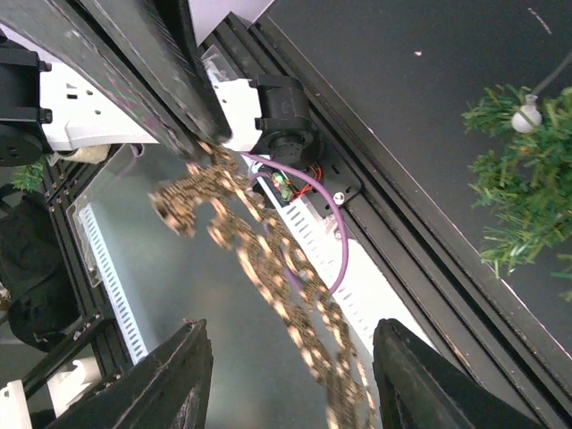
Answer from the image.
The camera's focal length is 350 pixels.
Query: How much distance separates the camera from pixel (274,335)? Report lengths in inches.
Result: 19.2in.
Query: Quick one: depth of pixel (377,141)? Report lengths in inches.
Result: 18.3in.
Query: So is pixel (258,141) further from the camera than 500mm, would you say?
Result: No.
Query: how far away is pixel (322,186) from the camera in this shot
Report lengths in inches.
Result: 17.7in.
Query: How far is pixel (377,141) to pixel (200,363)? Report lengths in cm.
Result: 42.8cm.
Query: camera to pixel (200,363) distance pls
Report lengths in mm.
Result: 86mm.
